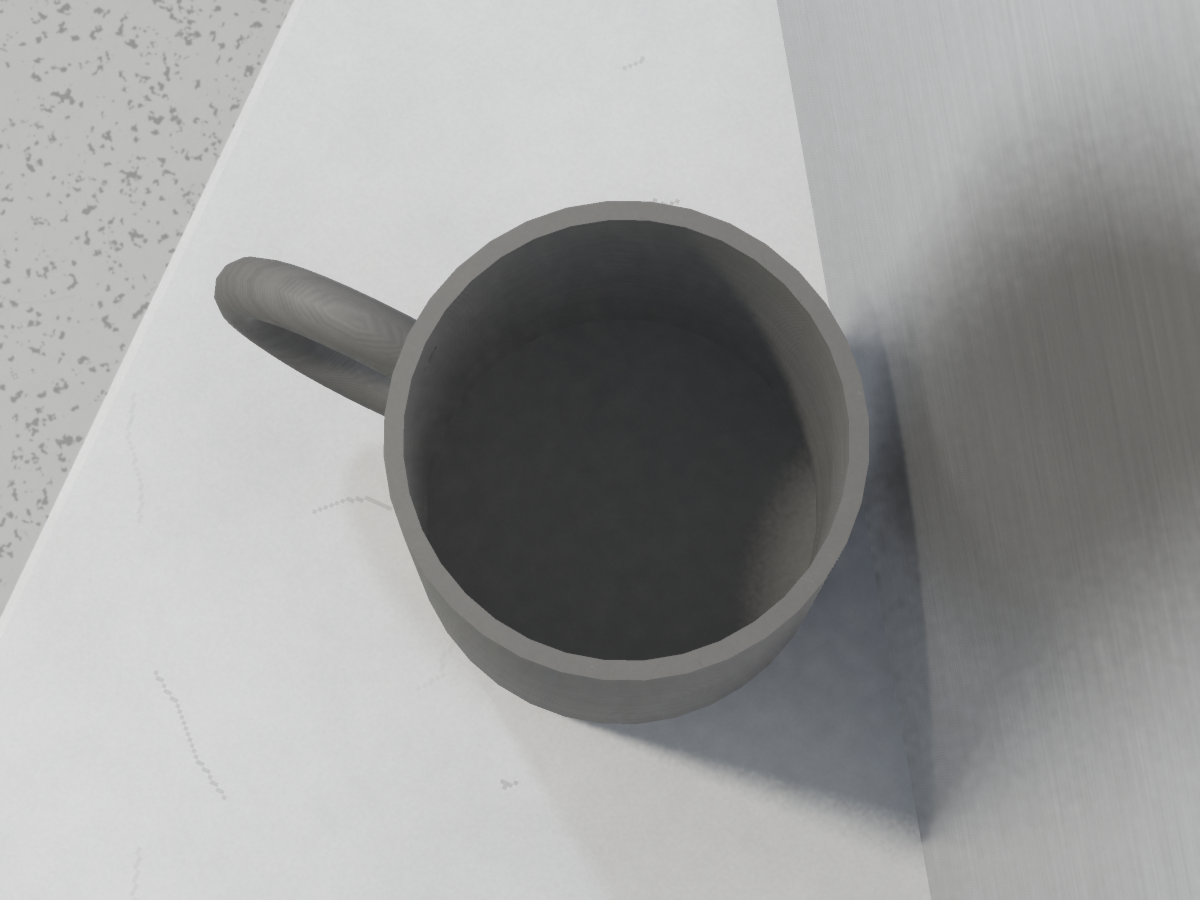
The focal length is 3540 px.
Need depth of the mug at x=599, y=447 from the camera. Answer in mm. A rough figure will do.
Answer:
618 mm.
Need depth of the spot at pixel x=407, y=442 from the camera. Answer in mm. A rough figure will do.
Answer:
549 mm.
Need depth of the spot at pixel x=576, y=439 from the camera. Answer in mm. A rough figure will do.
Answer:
618 mm.
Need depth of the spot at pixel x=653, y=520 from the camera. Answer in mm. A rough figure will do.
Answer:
616 mm.
